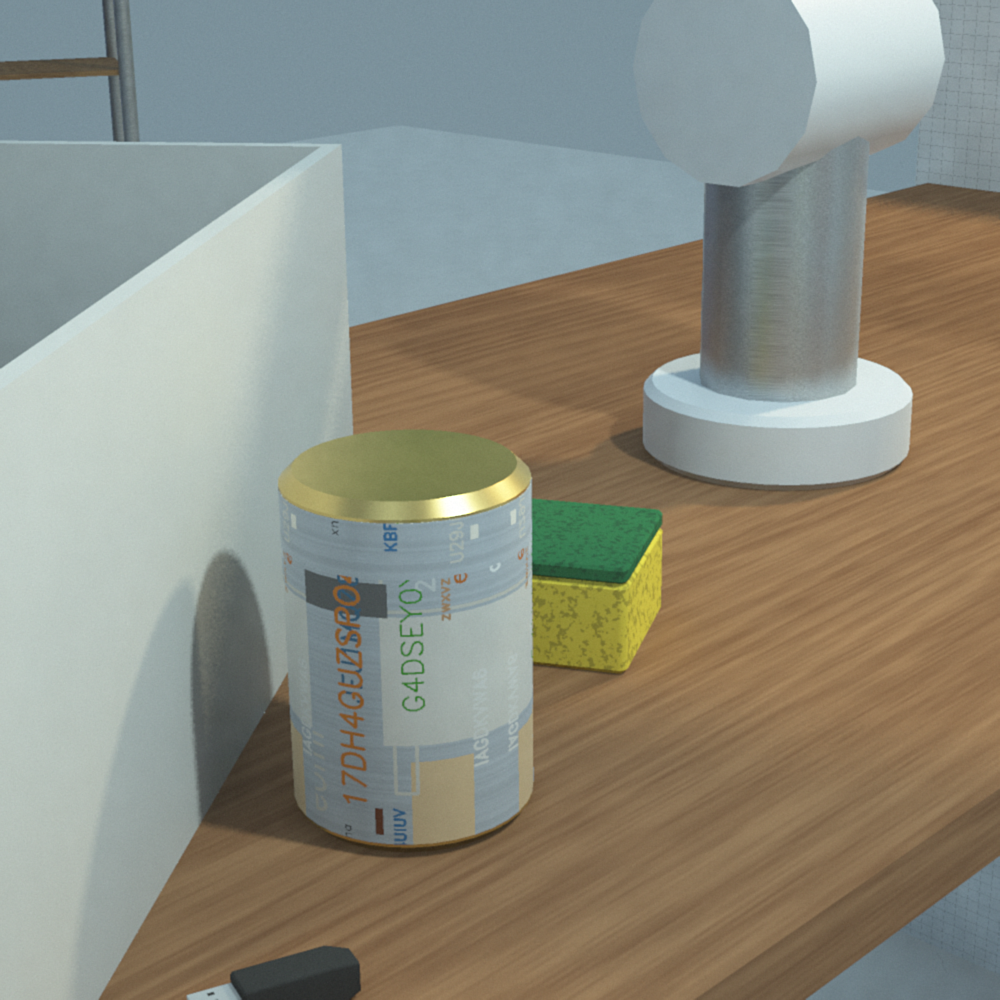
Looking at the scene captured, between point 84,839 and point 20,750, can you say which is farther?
point 84,839

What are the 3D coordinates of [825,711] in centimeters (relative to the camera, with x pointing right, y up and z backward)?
(11.1, -7.2, -63.3)

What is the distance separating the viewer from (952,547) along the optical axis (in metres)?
0.777

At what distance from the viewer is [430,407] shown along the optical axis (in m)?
0.976

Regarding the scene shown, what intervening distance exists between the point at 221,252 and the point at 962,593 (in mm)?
332

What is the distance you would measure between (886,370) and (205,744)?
1.501 feet

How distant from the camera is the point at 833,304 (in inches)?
33.34

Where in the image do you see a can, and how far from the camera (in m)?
[409,636], 0.521 m

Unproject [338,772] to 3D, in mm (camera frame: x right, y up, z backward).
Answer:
(-47, -79, -542)

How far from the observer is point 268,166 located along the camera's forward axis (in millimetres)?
724

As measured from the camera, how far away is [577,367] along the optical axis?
1.046 m

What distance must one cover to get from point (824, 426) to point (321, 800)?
0.367 m

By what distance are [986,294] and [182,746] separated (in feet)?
2.615

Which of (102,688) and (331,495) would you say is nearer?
(102,688)

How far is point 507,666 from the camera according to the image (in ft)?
1.771

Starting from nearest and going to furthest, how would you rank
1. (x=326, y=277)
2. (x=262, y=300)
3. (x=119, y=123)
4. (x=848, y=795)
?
(x=848, y=795)
(x=262, y=300)
(x=326, y=277)
(x=119, y=123)

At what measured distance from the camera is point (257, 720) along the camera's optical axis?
629 millimetres

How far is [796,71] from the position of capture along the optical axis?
779mm
